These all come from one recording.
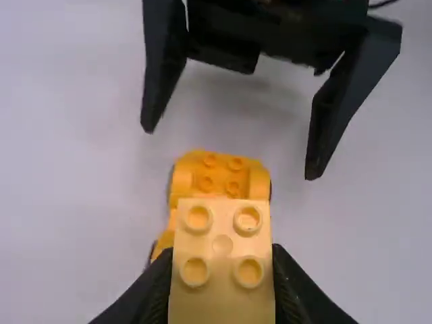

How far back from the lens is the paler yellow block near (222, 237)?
About 87 mm.
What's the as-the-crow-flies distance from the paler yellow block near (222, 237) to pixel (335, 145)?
About 84 mm.
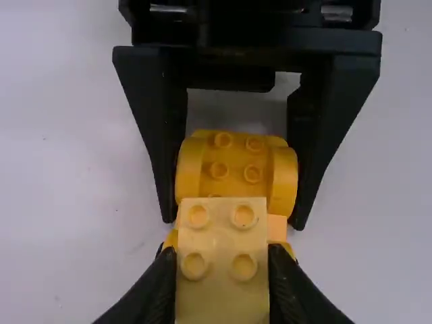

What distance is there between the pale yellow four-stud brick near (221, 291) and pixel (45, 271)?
About 101 mm.
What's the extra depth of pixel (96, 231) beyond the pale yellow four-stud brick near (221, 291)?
About 55 mm.
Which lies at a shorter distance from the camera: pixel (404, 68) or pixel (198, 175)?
Pixel (198, 175).
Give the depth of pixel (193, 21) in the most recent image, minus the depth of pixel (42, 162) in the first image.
-75 mm.
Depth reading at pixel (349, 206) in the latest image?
About 146 mm.
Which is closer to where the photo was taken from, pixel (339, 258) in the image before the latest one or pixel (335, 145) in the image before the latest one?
Pixel (335, 145) in the image before the latest one.
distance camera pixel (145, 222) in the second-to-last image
About 164 mm.
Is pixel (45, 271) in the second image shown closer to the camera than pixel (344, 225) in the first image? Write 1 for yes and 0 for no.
1
